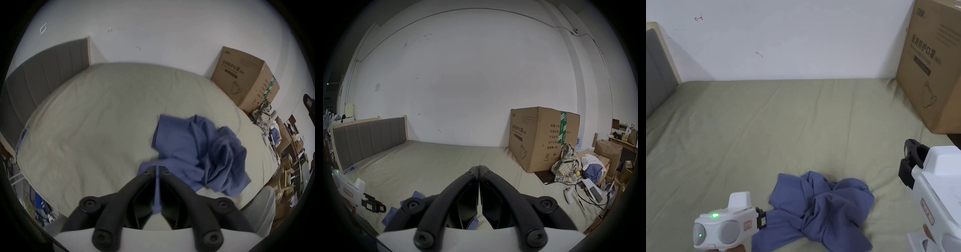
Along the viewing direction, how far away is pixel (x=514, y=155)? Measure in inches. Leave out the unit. 36.6
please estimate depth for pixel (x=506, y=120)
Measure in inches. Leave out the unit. 45.1
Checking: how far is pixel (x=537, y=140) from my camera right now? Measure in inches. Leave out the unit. 22.2
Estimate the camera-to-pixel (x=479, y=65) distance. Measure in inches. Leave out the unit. 41.1
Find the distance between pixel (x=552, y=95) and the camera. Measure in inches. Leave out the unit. 41.8
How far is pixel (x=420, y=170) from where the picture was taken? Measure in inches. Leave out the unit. 21.4
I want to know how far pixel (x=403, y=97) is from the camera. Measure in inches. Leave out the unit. 43.7
